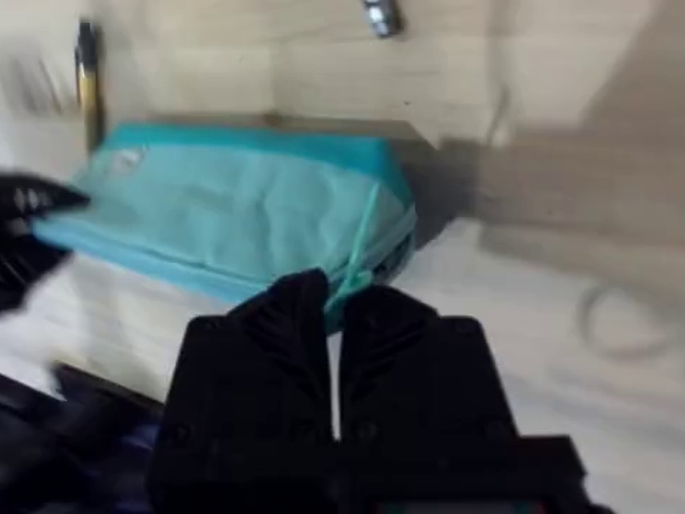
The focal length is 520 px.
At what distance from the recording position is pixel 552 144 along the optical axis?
24.1 centimetres

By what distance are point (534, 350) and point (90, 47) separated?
338 mm

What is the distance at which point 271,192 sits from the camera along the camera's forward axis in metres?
0.26

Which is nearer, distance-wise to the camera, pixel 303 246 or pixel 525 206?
pixel 303 246

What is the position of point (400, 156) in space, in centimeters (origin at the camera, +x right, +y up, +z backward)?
(3.1, 5.4, -27.9)

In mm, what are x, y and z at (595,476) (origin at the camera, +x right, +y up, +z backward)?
(150, -130, -314)

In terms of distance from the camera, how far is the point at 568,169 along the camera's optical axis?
0.798 ft

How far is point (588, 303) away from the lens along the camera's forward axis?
0.881ft

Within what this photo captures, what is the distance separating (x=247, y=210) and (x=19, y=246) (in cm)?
14.4

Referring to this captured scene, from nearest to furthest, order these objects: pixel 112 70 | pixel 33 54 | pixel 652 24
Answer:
1. pixel 652 24
2. pixel 112 70
3. pixel 33 54

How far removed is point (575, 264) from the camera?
26.3 cm

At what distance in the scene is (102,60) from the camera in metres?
0.35

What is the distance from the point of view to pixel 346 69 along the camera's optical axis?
0.27m

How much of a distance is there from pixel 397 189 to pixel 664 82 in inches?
4.60

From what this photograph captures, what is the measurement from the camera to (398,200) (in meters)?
0.25

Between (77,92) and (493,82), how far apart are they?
288mm

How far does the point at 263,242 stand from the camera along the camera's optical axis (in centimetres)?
23.6

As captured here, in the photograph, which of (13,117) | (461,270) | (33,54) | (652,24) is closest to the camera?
(652,24)

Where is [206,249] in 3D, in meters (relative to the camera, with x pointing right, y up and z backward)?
(-0.064, 0.004, -0.243)

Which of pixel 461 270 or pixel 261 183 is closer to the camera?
pixel 261 183

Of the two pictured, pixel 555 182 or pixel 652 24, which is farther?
pixel 555 182

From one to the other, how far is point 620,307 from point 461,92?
0.13 m

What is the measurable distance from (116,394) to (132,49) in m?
0.36
